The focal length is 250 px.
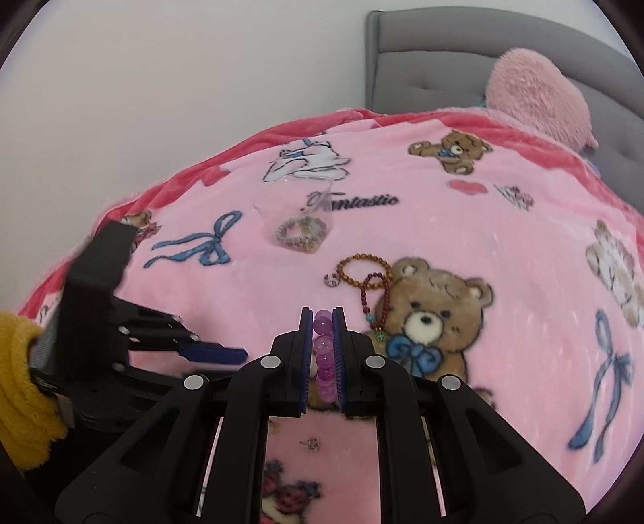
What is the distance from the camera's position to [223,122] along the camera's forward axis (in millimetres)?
743

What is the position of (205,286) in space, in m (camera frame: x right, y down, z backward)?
(-0.157, 0.044, -0.311)

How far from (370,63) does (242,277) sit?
124.2 cm

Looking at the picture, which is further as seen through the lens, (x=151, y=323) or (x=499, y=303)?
(x=499, y=303)

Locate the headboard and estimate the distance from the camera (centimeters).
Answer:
(422, 60), 77.0 centimeters

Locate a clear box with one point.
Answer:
[298,218]

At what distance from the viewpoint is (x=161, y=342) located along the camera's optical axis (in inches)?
6.34

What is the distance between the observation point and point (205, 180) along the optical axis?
585 millimetres

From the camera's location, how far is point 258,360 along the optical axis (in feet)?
0.259

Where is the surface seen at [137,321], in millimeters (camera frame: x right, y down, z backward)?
(-152, 56, -159)

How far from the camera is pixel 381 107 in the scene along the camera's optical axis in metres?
1.039

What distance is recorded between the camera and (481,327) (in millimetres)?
213

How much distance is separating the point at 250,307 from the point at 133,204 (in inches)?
20.55

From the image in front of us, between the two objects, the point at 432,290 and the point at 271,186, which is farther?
the point at 271,186

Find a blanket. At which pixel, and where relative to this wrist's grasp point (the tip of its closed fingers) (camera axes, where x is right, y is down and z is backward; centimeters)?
[503,210], offset (32.3, -11.5, -21.7)

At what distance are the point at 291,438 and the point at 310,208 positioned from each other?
1.141 feet

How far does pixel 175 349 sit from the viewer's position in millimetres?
169

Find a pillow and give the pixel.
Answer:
(535, 96)

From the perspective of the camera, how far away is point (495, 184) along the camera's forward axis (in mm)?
409

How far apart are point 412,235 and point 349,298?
0.459 feet
